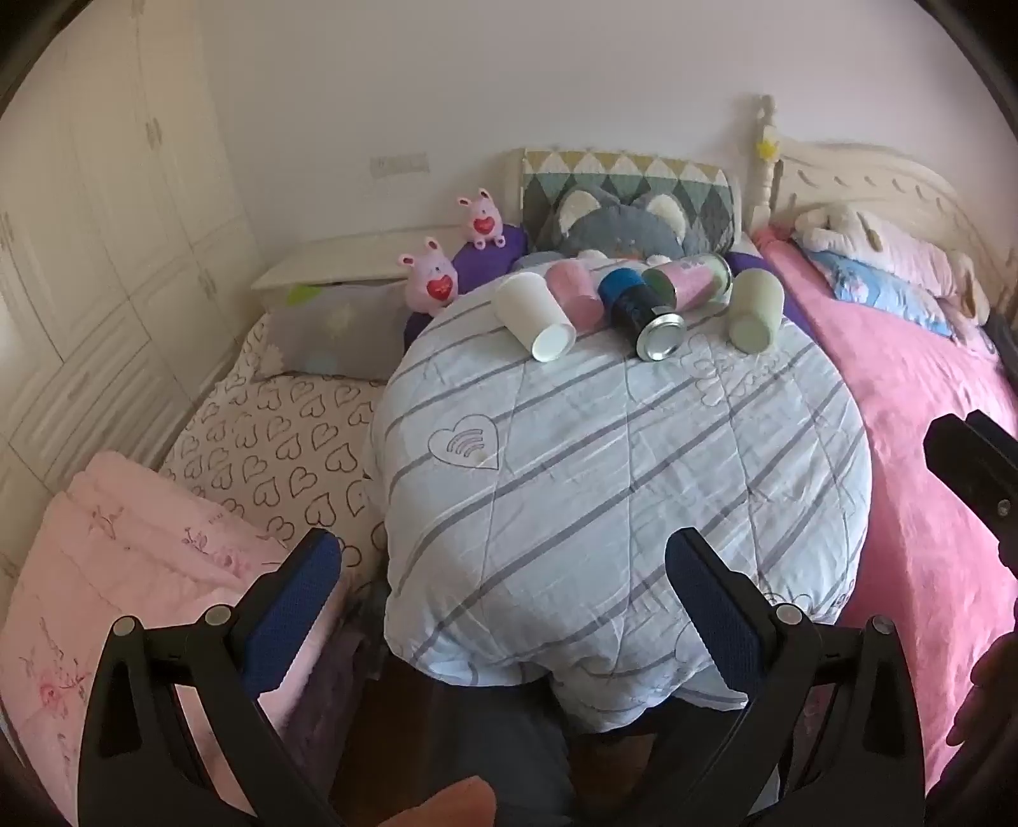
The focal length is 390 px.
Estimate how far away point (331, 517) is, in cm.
79.8
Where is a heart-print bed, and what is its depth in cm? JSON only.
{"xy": [280, 446], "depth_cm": 95.8}
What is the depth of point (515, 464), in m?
0.33
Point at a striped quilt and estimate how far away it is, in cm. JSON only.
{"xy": [605, 458], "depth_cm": 32.7}
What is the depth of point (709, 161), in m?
0.96
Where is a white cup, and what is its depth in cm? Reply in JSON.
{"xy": [535, 315], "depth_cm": 39.8}
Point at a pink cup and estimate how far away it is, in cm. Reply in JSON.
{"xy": [574, 294], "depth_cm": 42.4}
